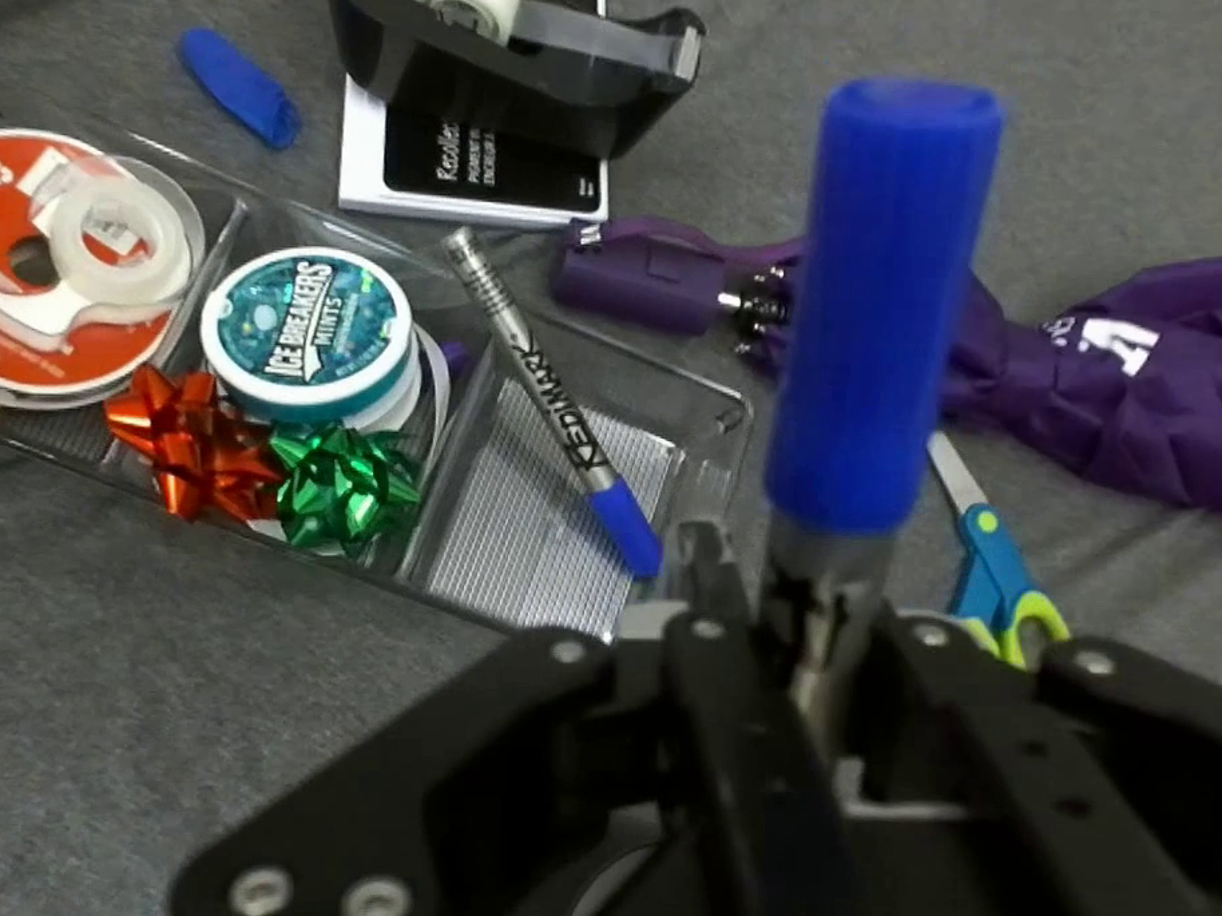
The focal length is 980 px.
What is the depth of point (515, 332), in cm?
38.5
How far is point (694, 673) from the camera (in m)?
0.114
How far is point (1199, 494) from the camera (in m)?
0.494
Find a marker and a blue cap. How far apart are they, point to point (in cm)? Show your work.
Marker: at (614, 506), depth ≈ 41.1 cm
Blue cap: at (911, 131), depth ≈ 10.0 cm
Offset across the image ≈ 5.0 cm
Depth offset = 41.1 - 10.0 = 31.1 cm
Straight-line distance = √(offset across the image² + depth offset²) = √(5.0² + 31.1²) = 31.5 cm
